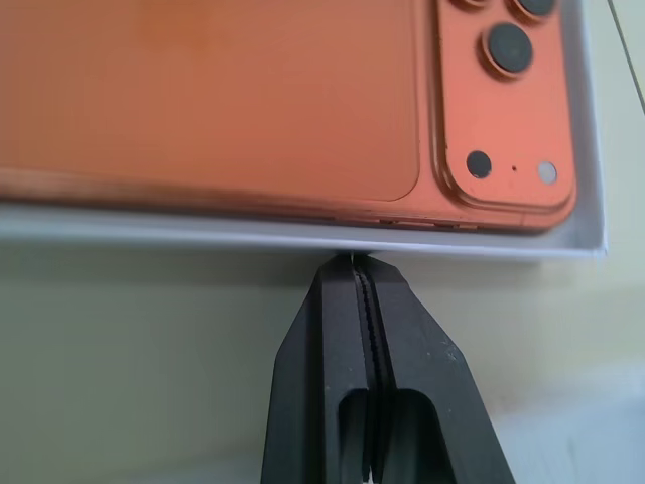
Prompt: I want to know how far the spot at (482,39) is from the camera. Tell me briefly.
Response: From the lens, the spot at (482,39) is about 10.1 centimeters away.

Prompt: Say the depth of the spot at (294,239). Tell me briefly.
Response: From the viewpoint of this photo, the spot at (294,239) is 8.3 centimeters away.

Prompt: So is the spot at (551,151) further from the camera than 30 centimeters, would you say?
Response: No.

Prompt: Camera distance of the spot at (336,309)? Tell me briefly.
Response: The depth of the spot at (336,309) is 7.0 centimeters.

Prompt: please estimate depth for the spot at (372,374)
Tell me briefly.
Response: From the viewpoint of this photo, the spot at (372,374) is 6.2 centimeters away.

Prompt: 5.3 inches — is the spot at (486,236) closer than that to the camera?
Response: Yes.

